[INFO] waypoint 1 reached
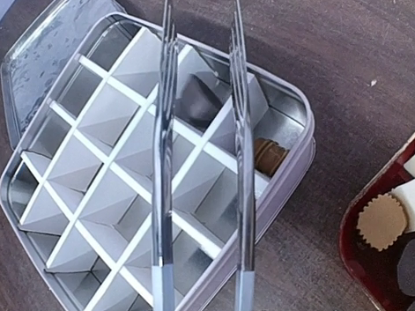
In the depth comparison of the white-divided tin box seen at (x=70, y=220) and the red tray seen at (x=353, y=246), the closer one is the red tray.
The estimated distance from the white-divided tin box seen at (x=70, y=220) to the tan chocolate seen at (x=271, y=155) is 0.131 m.
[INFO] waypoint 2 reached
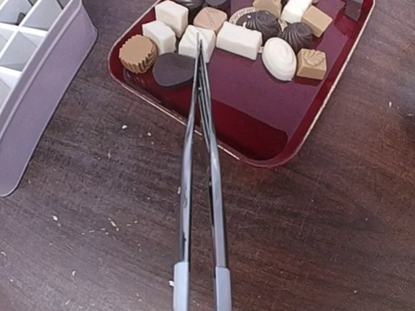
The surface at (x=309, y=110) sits 0.224 m from the camera.
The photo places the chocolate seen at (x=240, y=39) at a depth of 0.232 m.
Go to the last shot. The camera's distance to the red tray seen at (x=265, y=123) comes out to 0.226 m.
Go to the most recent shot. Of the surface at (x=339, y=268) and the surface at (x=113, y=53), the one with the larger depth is the surface at (x=113, y=53).
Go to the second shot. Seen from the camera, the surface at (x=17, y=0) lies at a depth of 0.227 m.
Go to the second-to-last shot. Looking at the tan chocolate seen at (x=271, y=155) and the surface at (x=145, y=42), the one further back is the surface at (x=145, y=42).
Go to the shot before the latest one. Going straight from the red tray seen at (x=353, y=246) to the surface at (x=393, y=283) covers 0.037 m.
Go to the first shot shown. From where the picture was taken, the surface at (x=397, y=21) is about 0.183 m away.
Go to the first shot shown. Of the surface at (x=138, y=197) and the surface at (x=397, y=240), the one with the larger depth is the surface at (x=138, y=197).
